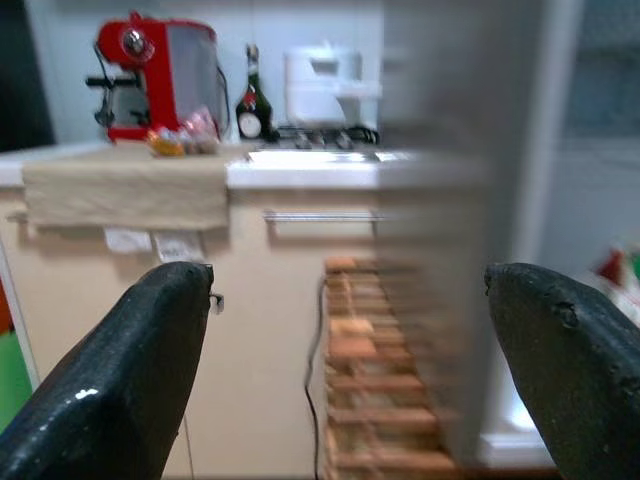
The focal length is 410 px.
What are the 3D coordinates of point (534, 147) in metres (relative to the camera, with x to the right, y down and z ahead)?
(0.118, -0.049, 0.224)

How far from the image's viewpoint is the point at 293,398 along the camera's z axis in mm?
796

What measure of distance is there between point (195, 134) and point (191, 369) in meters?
0.719

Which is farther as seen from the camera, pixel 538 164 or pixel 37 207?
pixel 37 207

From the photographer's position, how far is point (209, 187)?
647mm

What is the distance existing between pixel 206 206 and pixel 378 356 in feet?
1.224

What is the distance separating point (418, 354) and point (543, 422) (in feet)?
1.164

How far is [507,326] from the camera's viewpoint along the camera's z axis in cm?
9.3

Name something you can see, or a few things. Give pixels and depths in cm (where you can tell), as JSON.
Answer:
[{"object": "red appliance", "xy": [151, 76], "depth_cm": 91.4}, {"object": "dark glass bottle", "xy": [252, 106]}]

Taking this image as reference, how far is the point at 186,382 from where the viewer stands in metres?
0.085

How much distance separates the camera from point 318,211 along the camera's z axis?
0.680m

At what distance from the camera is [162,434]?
0.072 m

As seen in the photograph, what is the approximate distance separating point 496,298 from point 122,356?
0.267ft

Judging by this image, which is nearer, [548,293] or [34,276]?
[548,293]

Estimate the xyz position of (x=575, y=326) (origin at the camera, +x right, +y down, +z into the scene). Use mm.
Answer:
(43, 15, 68)

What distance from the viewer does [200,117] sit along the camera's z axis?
75.3 cm

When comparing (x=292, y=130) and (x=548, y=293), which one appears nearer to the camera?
(x=548, y=293)

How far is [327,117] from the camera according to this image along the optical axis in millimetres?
907
